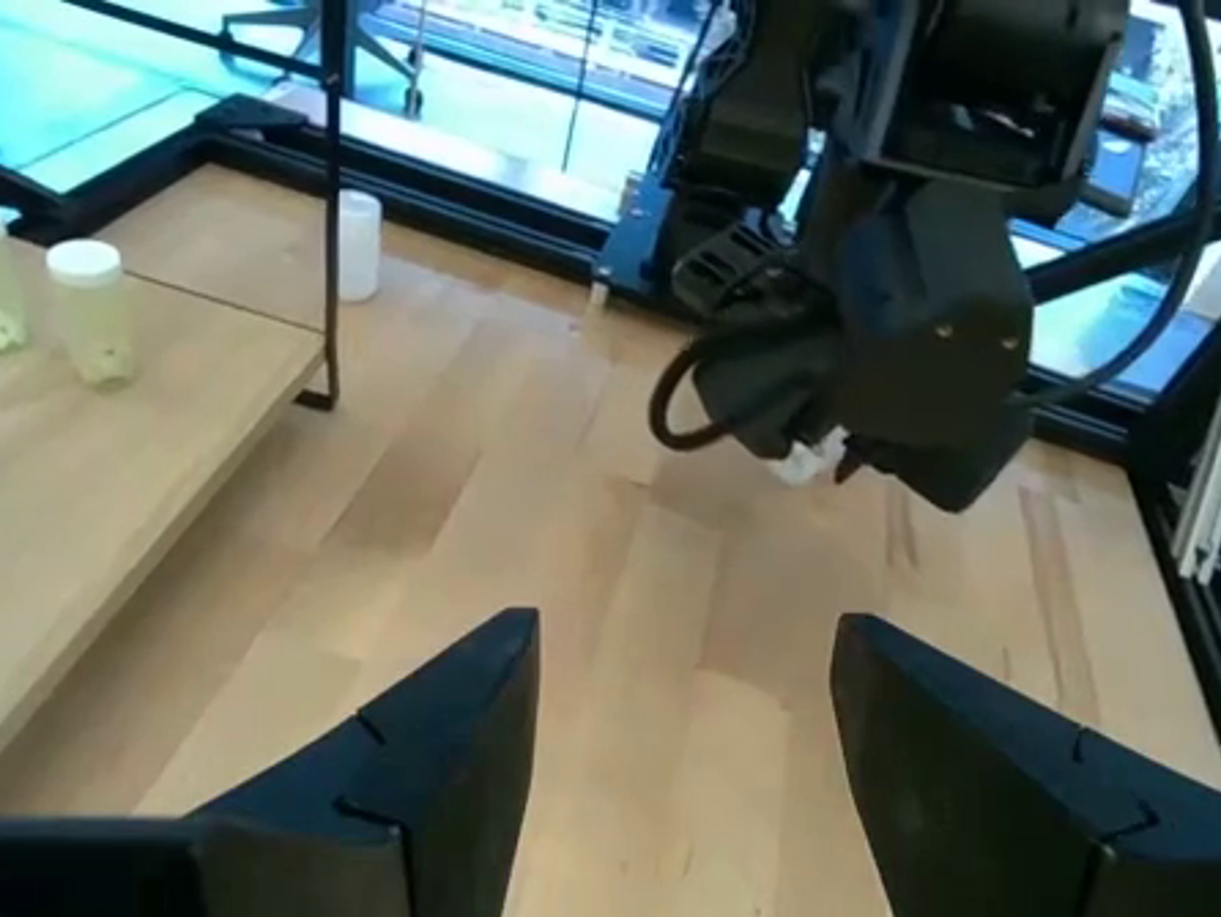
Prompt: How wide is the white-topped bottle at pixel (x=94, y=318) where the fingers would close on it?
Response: Looks like 30 mm.

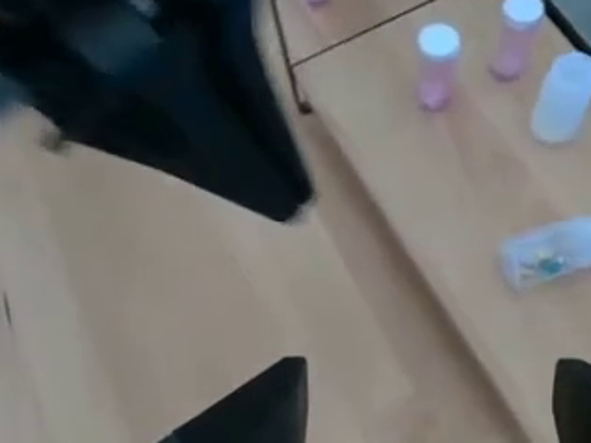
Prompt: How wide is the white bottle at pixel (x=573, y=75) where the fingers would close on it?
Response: Looks like 33 mm.

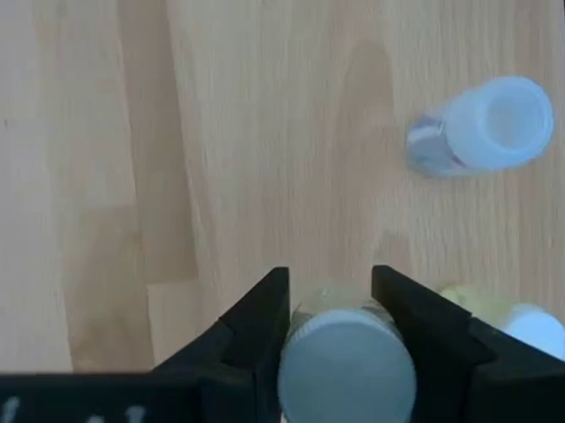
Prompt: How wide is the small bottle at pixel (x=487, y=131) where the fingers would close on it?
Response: Looks like 30 mm.

